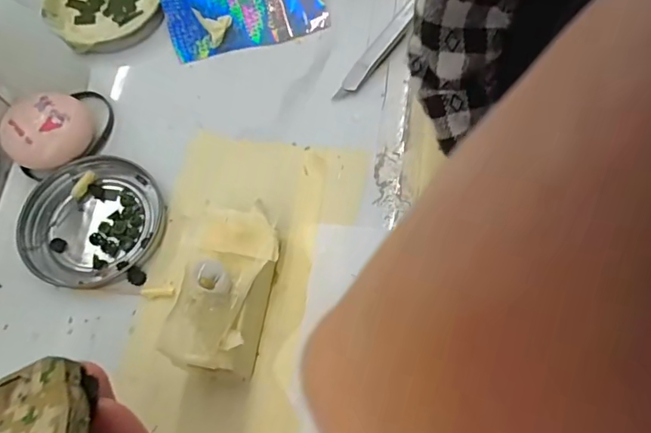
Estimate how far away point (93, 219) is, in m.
0.249
